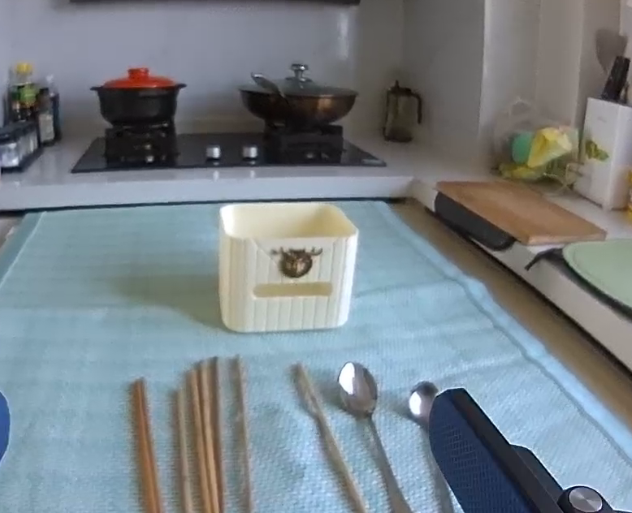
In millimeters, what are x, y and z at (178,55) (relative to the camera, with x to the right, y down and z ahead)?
(-408, -626, 1425)

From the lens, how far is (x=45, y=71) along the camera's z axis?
4.282ft

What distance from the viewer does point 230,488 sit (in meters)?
0.385

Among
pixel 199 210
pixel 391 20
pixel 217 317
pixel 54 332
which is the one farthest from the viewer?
pixel 391 20

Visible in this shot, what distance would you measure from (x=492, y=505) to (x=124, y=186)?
1007mm

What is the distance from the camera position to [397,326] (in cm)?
66.0

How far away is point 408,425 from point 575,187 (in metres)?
0.955

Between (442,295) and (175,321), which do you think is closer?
(175,321)

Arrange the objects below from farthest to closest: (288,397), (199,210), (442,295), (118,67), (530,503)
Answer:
(118,67), (199,210), (442,295), (288,397), (530,503)

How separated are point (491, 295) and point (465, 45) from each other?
31.77 inches

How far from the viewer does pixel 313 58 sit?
5.082ft

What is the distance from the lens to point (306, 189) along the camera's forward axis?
3.577 ft

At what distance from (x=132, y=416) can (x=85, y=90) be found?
1.260m

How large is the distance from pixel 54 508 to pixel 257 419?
210mm

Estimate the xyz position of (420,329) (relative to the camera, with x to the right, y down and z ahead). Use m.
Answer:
(0.141, 0.096, 0.657)

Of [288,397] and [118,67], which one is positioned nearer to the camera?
[288,397]

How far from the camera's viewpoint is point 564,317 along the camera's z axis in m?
0.714

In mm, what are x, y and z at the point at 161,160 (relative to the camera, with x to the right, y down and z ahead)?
(-367, -233, 1149)

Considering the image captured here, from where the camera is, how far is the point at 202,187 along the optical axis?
1026 millimetres

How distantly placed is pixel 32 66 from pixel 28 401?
1.259m

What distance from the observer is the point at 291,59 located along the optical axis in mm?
1532

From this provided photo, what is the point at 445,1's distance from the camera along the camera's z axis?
1296 mm

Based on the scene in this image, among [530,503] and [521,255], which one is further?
[521,255]
